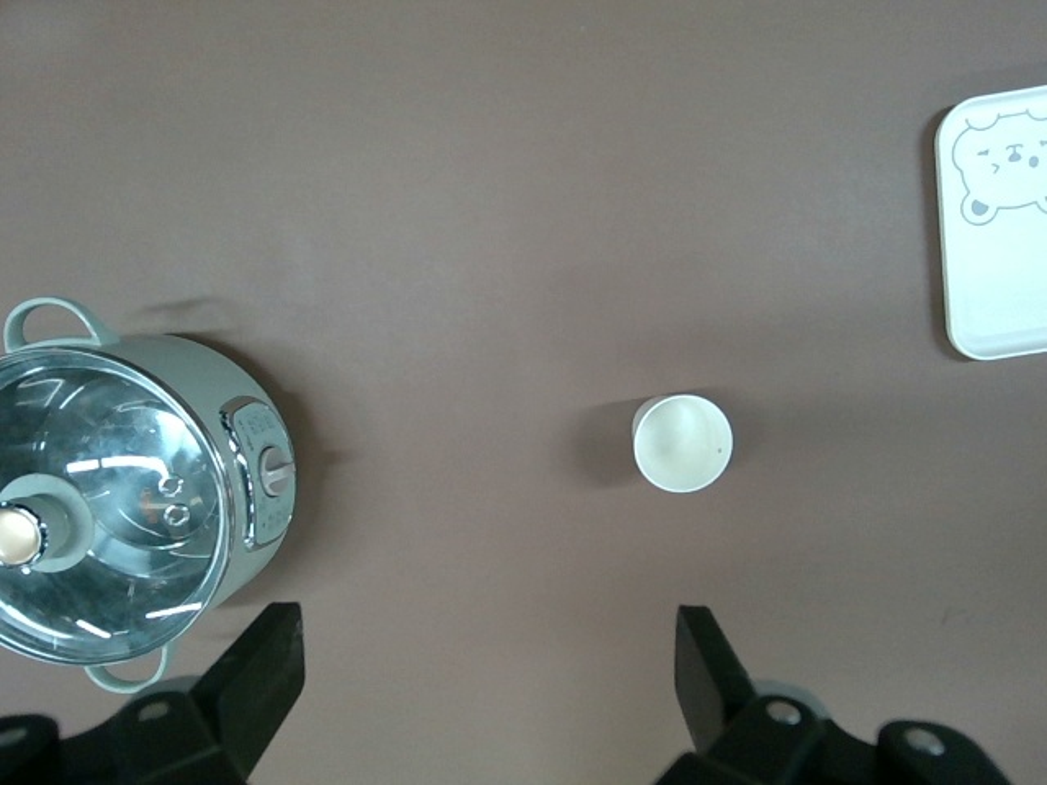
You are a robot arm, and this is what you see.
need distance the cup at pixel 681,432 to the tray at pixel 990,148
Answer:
~0.368 meters
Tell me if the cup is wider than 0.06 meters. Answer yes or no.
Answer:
Yes
